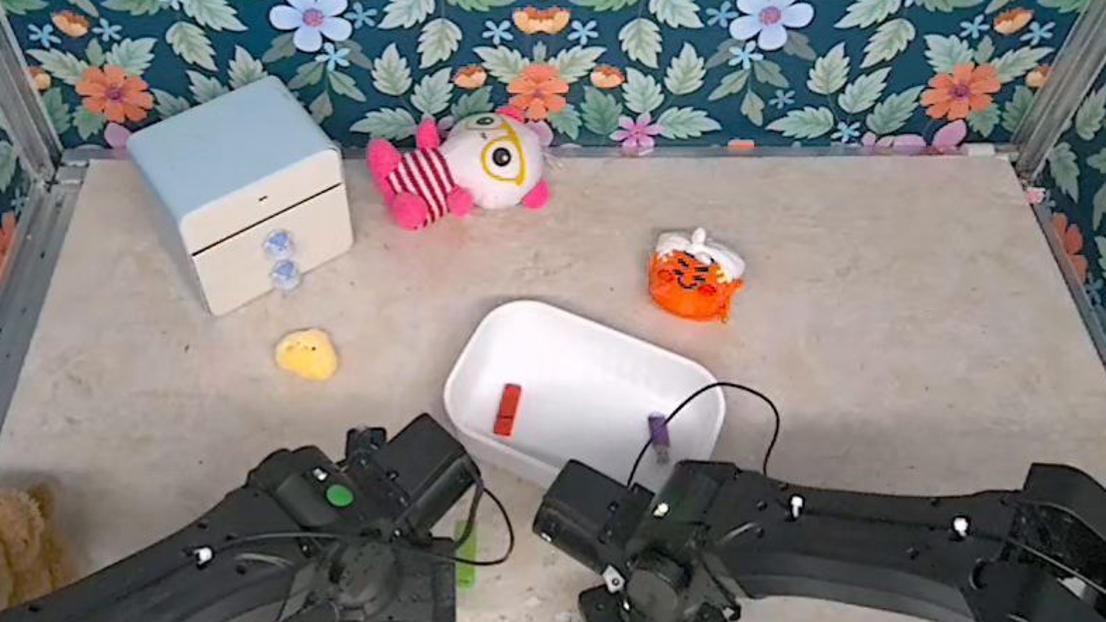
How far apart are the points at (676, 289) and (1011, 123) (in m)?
0.519
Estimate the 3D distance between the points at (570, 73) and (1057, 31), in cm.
53.7
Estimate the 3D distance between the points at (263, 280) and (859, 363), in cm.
61.8
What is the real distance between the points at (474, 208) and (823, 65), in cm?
43.4
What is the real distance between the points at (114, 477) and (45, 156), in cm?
45.9
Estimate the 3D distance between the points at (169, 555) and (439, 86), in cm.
76.7
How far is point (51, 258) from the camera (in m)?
1.152
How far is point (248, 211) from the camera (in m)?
0.989
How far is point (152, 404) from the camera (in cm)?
102.6
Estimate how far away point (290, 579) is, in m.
0.547
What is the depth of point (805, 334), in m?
1.072
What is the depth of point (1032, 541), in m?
0.504
